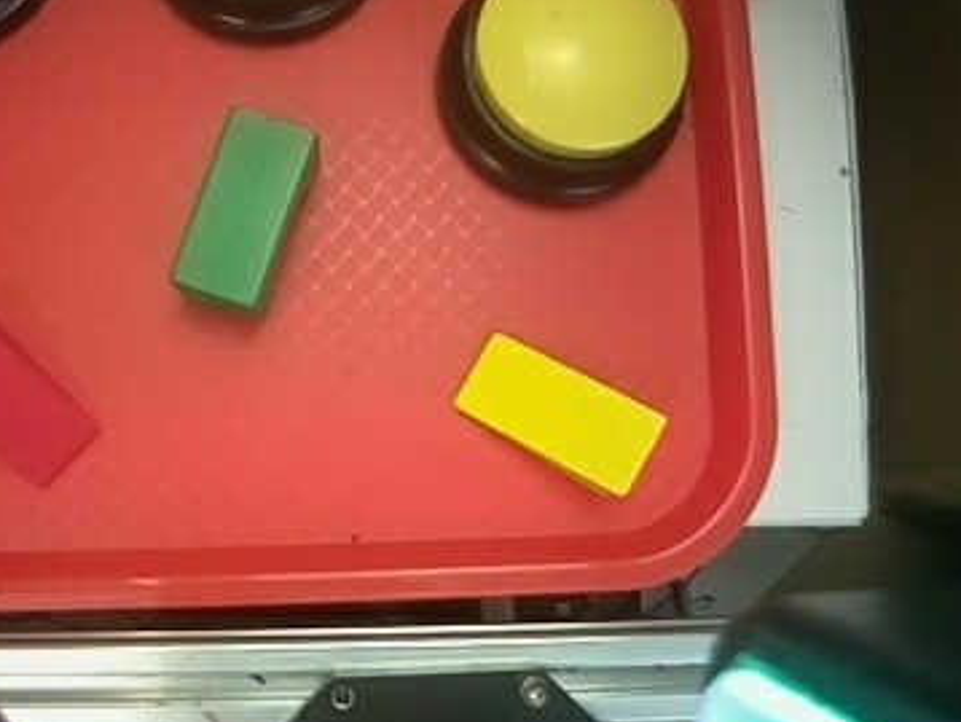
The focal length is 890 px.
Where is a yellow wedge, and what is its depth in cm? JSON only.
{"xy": [562, 411], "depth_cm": 29.6}
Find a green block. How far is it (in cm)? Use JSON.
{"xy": [245, 213], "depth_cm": 28.3}
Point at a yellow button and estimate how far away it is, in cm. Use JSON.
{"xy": [567, 55], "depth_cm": 28.2}
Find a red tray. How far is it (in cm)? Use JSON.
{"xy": [361, 503], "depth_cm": 30.6}
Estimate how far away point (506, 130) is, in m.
0.29
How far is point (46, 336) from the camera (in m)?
0.30
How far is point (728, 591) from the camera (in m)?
0.33
